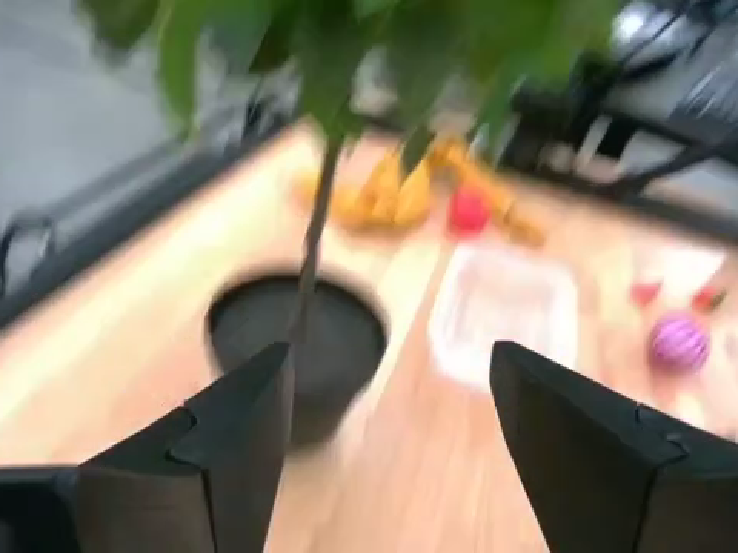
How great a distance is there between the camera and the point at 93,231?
47.8 cm

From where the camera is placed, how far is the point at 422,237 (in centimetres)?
60.7

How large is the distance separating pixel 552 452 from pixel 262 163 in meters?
0.650

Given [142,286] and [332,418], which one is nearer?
[332,418]

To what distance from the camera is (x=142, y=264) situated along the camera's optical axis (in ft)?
1.580

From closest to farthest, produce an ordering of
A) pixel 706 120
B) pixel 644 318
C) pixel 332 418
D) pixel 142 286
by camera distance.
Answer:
pixel 332 418, pixel 142 286, pixel 644 318, pixel 706 120

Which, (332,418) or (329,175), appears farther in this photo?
(332,418)

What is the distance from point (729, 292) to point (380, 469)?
529 mm

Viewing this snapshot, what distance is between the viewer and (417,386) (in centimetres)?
42.7

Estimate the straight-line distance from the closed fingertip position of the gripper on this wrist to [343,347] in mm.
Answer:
228

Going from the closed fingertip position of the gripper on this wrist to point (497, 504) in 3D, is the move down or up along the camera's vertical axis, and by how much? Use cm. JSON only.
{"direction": "down", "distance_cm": 14.3}

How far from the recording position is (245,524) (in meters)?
0.072

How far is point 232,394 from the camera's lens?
0.254ft

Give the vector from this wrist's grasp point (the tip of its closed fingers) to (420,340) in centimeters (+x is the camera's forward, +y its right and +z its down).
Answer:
(36.1, 4.2, 4.0)

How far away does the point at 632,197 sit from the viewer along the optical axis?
2.627 feet

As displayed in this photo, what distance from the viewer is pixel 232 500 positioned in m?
0.067

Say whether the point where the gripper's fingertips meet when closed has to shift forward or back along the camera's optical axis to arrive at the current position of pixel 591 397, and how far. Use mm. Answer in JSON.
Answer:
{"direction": "back", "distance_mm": 32}

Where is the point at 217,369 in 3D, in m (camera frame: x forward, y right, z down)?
(0.295, -0.091, 0.056)

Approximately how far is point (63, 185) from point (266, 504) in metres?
2.166

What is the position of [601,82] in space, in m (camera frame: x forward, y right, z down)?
(1.101, 0.507, -0.425)

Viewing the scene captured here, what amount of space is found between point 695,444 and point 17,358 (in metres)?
0.446

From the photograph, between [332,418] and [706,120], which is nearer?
[332,418]

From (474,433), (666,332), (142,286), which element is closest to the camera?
(474,433)

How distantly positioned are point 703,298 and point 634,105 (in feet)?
1.977

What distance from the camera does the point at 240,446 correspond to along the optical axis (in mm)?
68

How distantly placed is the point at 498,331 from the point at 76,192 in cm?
187.5

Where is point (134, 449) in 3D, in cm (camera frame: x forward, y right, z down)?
(6.0, -2.9, 2.1)
